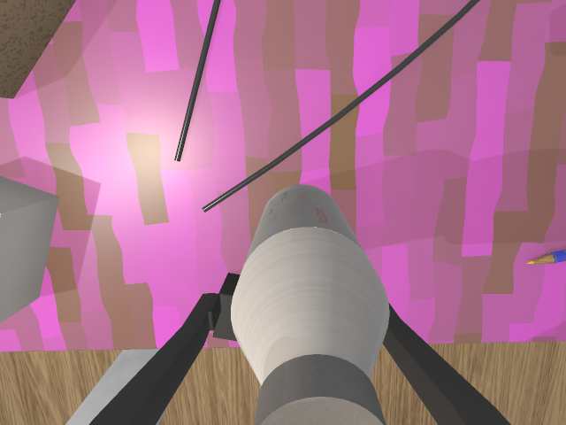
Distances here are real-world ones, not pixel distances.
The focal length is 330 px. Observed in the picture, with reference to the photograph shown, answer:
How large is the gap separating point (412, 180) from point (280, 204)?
103mm

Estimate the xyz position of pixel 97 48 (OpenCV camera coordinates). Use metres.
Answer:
(-0.121, -0.107, 0.217)

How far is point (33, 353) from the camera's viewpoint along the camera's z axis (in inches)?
46.98

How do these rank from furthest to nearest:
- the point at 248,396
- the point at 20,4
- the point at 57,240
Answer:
the point at 248,396, the point at 57,240, the point at 20,4

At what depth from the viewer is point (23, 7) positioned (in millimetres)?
184

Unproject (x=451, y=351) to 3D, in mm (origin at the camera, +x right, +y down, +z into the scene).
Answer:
(578, 478, 1141)

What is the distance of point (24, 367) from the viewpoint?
120.9 cm

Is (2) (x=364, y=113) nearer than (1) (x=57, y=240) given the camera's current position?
Yes

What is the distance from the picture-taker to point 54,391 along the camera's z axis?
1231 millimetres

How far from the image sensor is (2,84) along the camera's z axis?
0.687ft

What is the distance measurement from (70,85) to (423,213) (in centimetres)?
25.8

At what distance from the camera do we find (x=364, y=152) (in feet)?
0.749

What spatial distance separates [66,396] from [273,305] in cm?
153.4

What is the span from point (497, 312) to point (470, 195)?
0.097 meters

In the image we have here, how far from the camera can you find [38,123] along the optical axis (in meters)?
0.230

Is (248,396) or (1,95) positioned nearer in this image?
(1,95)

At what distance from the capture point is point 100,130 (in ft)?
0.755
